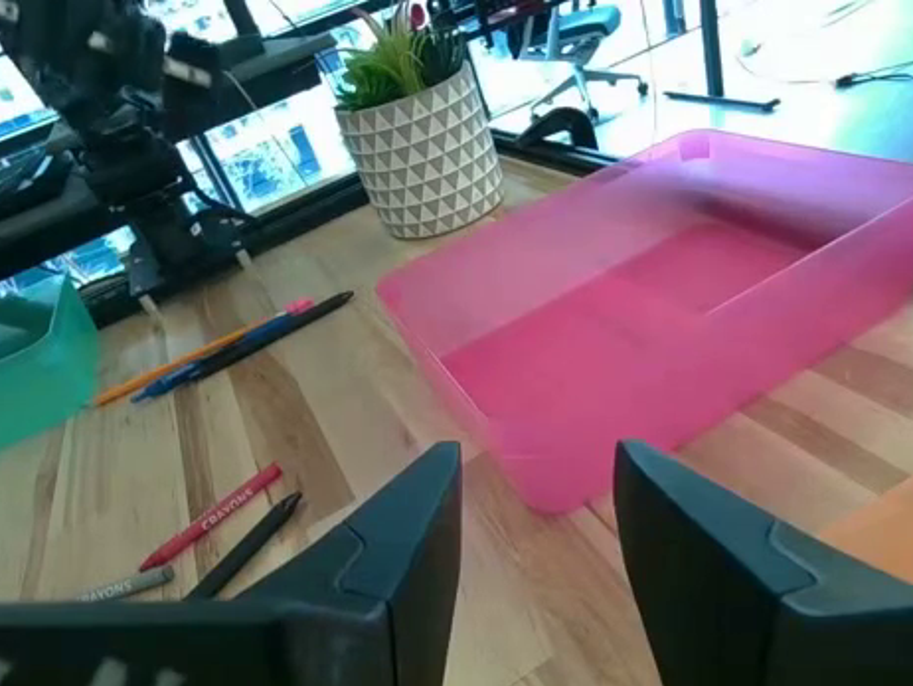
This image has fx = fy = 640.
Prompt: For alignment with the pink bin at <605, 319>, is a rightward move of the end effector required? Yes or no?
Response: yes

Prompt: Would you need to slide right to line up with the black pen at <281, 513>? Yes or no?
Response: no

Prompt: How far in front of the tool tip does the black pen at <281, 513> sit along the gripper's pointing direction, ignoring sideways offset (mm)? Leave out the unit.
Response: 197

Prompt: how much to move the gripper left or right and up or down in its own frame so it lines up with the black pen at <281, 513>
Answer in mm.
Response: left by 121, down by 144

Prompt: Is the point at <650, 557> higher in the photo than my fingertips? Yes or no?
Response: no

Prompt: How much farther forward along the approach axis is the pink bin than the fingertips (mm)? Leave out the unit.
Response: 301

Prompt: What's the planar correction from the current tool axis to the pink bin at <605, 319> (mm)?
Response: right by 66, down by 67

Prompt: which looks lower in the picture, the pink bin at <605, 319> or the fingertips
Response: the fingertips

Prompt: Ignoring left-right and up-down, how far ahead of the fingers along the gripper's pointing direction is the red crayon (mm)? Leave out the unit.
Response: 234

